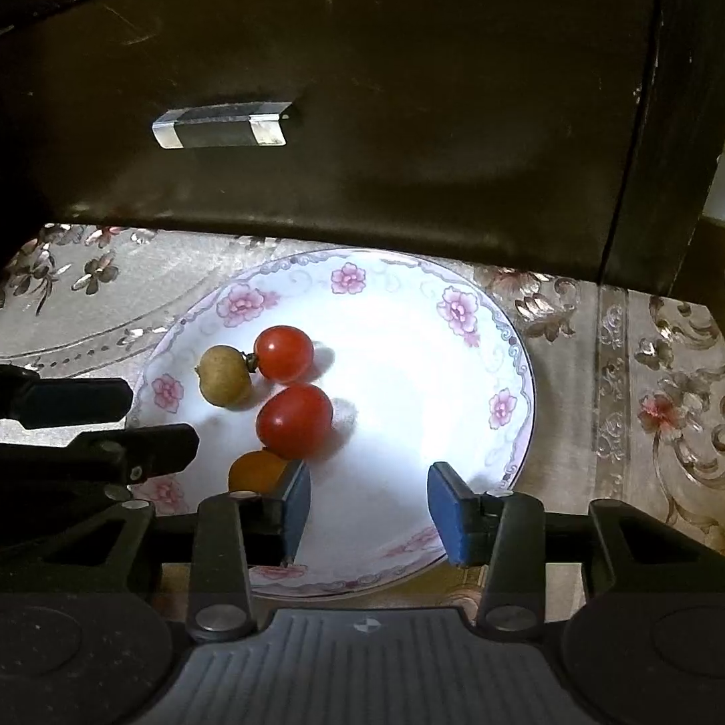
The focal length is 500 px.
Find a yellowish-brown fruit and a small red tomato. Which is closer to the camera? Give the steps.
Yellowish-brown fruit: pixel (224, 371), depth: about 22.4 cm
Small red tomato: pixel (294, 423), depth: about 20.4 cm
Comparison: 20.4 < 22.4
Closer to the camera: small red tomato
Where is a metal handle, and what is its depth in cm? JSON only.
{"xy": [238, 124], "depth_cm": 24.5}
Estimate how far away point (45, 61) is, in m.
0.250
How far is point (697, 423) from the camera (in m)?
0.206
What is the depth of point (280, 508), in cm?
10.1
